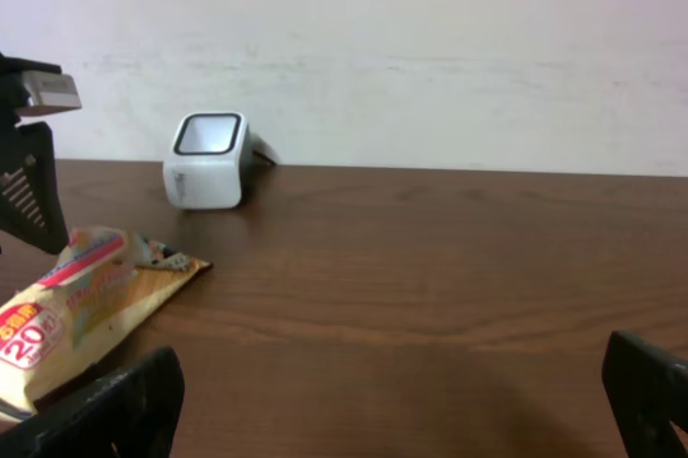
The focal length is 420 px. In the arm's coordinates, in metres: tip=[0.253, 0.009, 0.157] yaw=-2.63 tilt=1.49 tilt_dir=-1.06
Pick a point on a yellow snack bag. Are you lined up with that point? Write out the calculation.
Yellow snack bag: pixel (54, 330)
Going straight down, the gripper lands: below the picture
Offset right in the picture ≈ -0.196 m
Offset up in the picture ≈ 0.115 m
Picture right, in the arm's axes = (cos(yaw), sin(yaw)) = (cos(-2.63), sin(-2.63)) = (-0.872, -0.490)
Picture up, in the arm's axes = (-sin(yaw), cos(yaw)) = (0.490, -0.872)
Move = offset right * picture right + offset up * picture up = -0.196 * (-0.872, -0.490) + 0.115 * (0.490, -0.872) = (0.227, -0.004) m
Goal = tip + move = (0.253, 0.009) + (0.227, -0.004) = (0.480, 0.005) m
Distance to move = sqrt(0.227^2 + (-0.004)^2) = 0.227 m
Lined up (within 0.02 m)? 0.227 >= 0.02, so no
